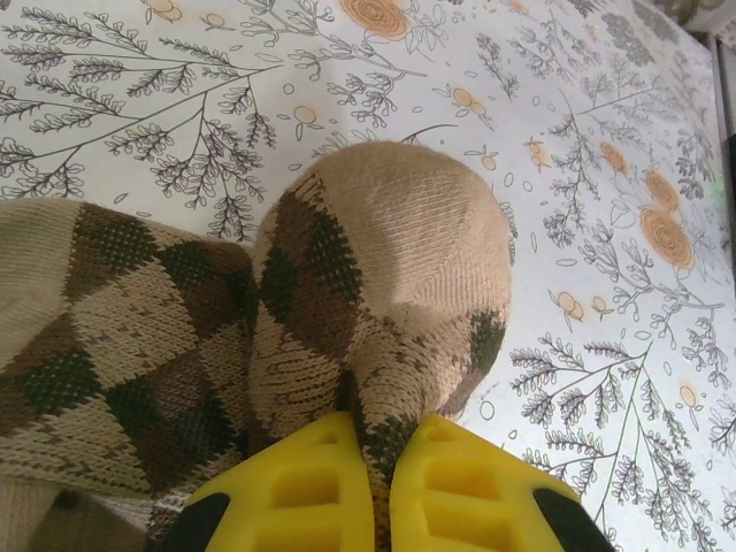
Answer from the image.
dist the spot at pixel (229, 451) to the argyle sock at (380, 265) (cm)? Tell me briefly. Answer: Roughly 5.6 cm.
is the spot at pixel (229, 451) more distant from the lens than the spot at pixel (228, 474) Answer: yep
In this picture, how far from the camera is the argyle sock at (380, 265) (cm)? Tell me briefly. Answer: 8.5 cm, roughly.
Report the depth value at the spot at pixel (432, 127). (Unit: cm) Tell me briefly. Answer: About 20.7 cm.
